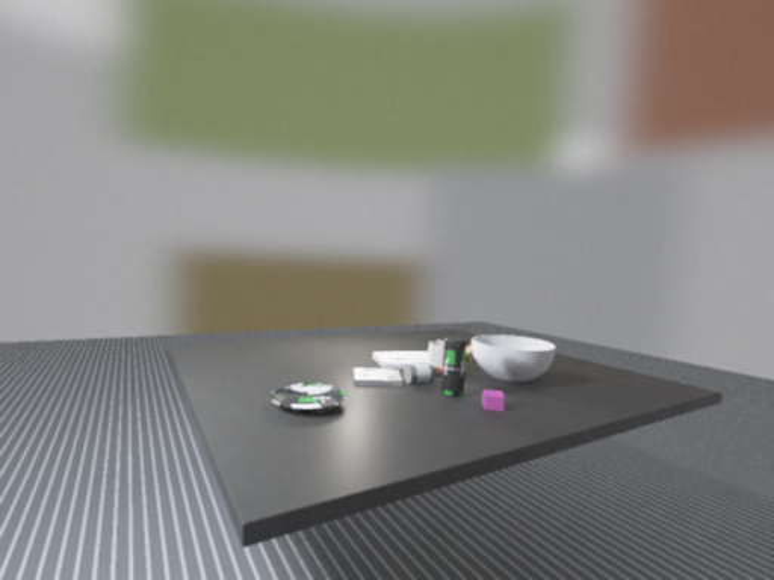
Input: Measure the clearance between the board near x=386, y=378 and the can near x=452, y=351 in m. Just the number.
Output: 0.10
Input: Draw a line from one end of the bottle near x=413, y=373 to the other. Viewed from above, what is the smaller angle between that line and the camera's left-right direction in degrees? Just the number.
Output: 23
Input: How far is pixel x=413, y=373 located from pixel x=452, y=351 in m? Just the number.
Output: 0.14
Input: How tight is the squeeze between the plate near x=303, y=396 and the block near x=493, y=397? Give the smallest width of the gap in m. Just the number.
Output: 0.30
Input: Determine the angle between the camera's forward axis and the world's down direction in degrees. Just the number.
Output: 86
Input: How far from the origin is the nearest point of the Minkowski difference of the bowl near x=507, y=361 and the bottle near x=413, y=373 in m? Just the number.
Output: 0.12
